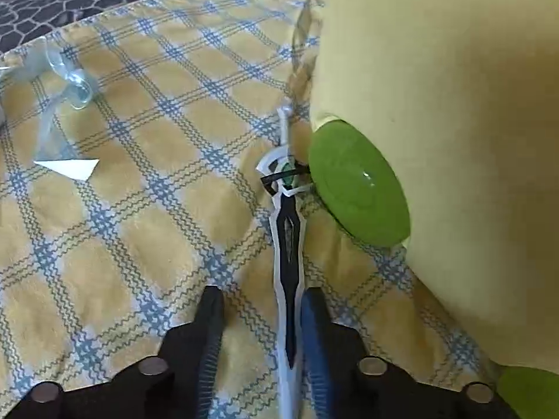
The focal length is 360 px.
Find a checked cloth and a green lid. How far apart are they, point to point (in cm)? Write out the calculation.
Checked cloth: pixel (139, 232), depth ≈ 14.0 cm
Green lid: pixel (356, 182), depth ≈ 12.8 cm
Difference across the image ≈ 8.6 cm
Depth difference = 14.0 - 12.8 = 1.2 cm
Distance = √(difference across the image² + depth difference²) = √(8.6² + 1.2²) = 8.7 cm
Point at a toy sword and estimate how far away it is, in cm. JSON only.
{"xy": [279, 169], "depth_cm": 15.9}
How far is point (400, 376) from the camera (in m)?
0.074
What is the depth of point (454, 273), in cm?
10.3
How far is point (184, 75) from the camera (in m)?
0.201
